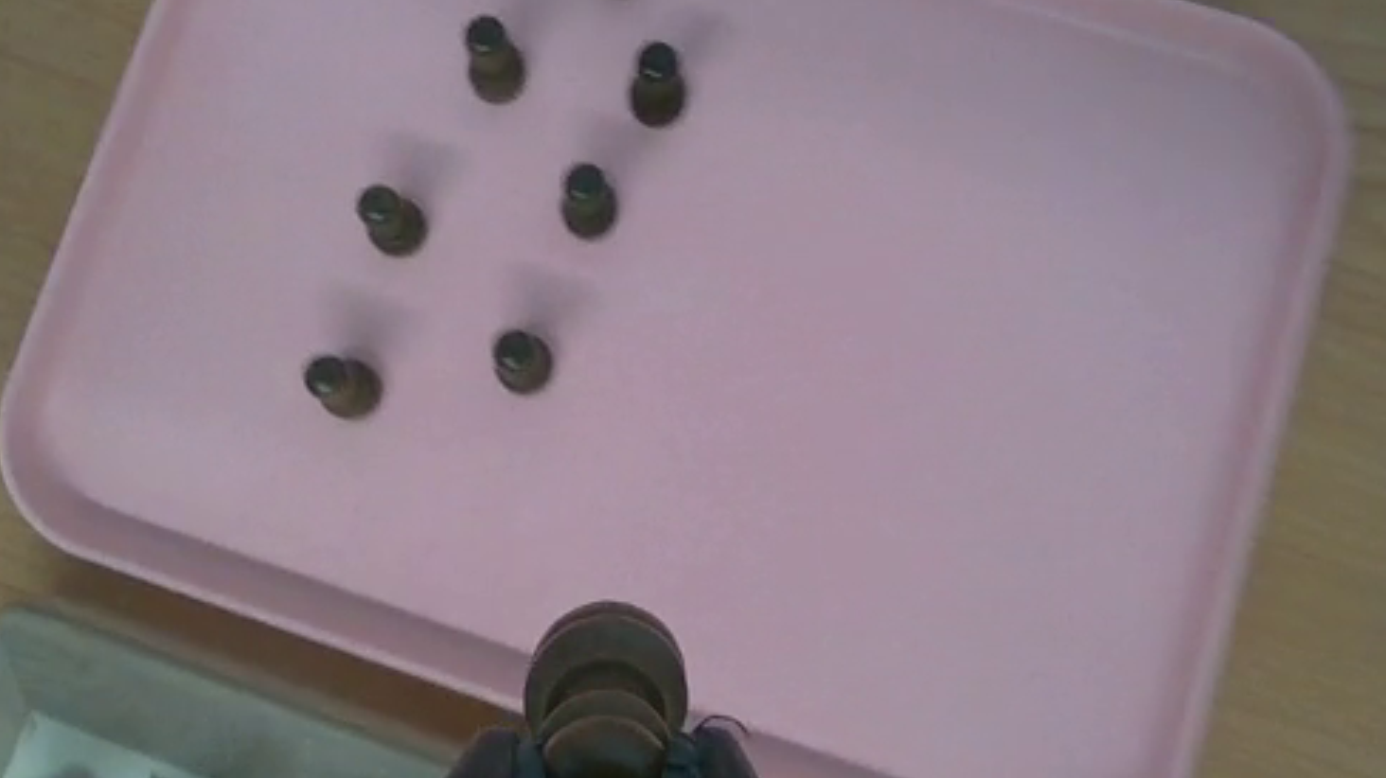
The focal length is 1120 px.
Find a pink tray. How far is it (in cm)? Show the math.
Pixel: (930, 333)
Edges: (102, 141), (1261, 488)
Size in the image = sqrt((1261 - 102)**2 + (488 - 141)**2) = 1210 px
Real size ~ 30.8 cm
Depth = focal length * real size / size in the image = 1120 * 30.8 / 1210 = 28.5 cm
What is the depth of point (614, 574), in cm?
28.3
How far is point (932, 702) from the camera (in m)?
0.275
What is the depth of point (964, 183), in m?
0.291
